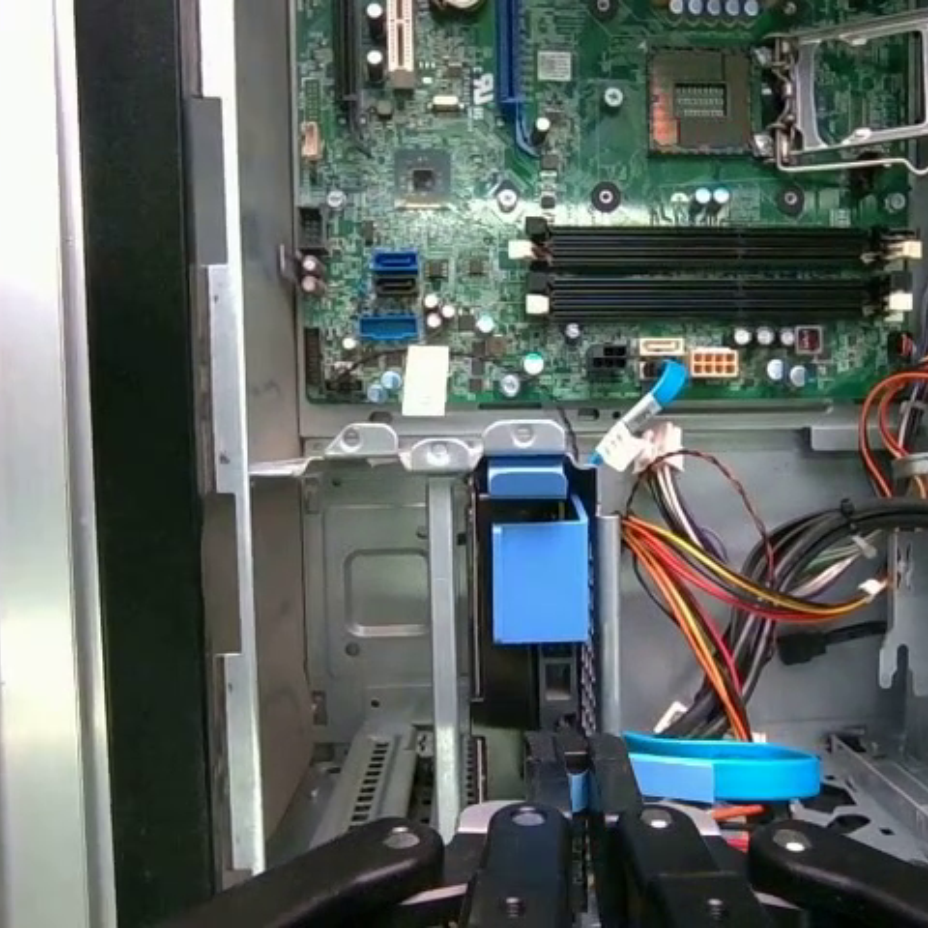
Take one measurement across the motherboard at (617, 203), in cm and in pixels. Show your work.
Physical size ≈ 24.4 cm
Opposite edges: (298, 203), (907, 203)
Size in the image = 907 − 298 = 609 px
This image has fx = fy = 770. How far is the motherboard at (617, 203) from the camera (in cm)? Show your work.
Distance from the camera = focal length × physical size / size in the image = 770 × 24.4 / 609 = 30.9 cm
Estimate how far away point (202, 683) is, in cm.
14.7
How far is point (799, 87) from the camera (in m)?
0.30
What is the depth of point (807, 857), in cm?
10.0
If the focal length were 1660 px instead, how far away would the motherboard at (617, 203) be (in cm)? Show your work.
Distance from the camera = focal length × physical size / size in the image = 1660 × 24.4 / 609 = 66.5 cm
